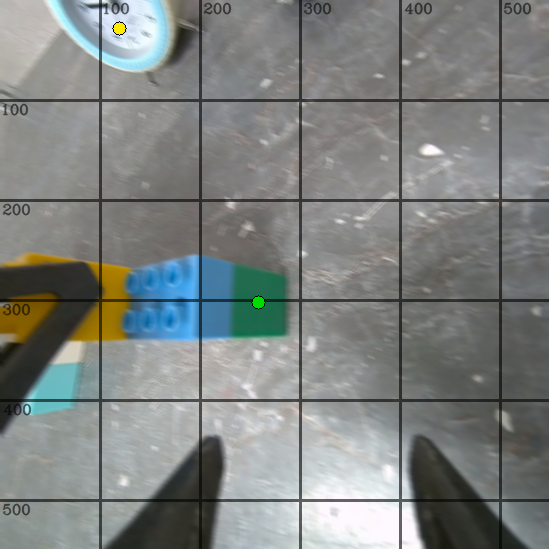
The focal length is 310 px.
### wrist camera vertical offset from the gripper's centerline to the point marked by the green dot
up: 0.4 in

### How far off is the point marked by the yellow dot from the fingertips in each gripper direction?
left: 5.9 in; up: 5.4 in; forward: 8.5 in

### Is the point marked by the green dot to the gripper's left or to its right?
left

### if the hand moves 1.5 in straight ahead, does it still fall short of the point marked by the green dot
yes

